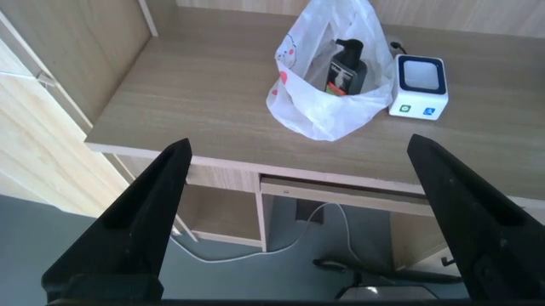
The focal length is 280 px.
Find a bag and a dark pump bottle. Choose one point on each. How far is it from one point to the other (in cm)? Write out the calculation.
Bag: at (320, 115), depth ≈ 46.4 cm
Dark pump bottle: at (347, 72), depth ≈ 49.0 cm
Difference in the image plane ≈ 9.3 cm
Depth difference = 49.0 - 46.4 = 2.6 cm
Straight-line distance = √(difference in the image plane² + depth difference²) = √(9.3² + 2.6²) = 9.7 cm
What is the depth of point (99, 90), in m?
0.565
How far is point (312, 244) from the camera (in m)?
1.125
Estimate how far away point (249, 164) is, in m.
0.491
